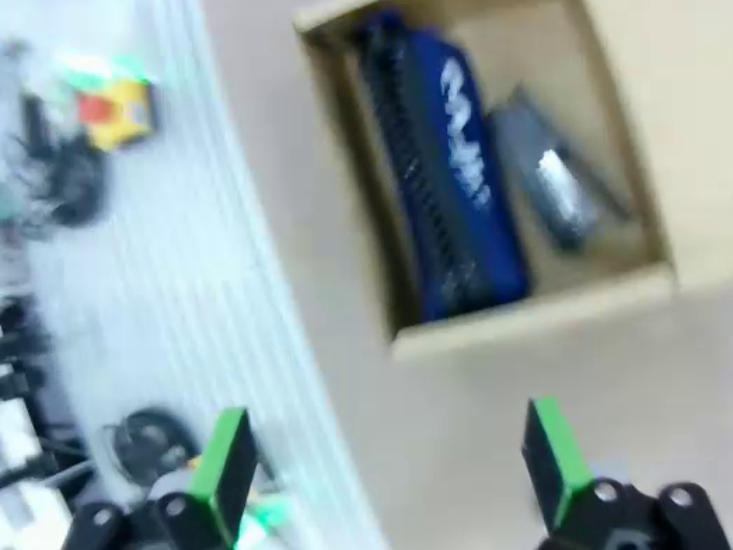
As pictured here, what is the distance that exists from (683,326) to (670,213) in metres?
0.124

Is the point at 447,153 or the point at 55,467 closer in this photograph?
the point at 447,153

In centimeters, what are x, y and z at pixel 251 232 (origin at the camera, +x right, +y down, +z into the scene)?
(-13.9, -5.1, 60.4)

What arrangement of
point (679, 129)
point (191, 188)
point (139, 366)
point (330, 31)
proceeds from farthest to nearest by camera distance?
1. point (139, 366)
2. point (191, 188)
3. point (330, 31)
4. point (679, 129)

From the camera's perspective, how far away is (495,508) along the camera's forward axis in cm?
40.0

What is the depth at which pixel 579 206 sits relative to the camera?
0.335m

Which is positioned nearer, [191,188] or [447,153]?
[447,153]

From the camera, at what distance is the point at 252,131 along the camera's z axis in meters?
0.432

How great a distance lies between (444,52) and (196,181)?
0.417m

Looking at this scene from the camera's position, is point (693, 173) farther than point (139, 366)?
No

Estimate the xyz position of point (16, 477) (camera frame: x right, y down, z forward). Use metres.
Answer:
(-0.632, 0.364, 0.708)

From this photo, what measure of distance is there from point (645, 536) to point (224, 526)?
0.295 ft

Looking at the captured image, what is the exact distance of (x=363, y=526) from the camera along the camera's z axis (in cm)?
59.6

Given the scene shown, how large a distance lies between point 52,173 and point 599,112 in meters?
0.751

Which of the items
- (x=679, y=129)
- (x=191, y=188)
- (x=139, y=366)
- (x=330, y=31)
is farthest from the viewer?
(x=139, y=366)

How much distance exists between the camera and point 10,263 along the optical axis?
2.551 feet

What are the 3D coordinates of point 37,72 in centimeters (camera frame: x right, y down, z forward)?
(-48.5, -29.3, 59.2)

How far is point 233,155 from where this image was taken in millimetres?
598

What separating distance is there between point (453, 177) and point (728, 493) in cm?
35.0

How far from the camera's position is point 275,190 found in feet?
1.417

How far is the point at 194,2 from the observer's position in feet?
1.907

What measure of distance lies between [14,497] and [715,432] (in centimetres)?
111.9

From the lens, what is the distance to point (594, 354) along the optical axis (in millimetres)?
354
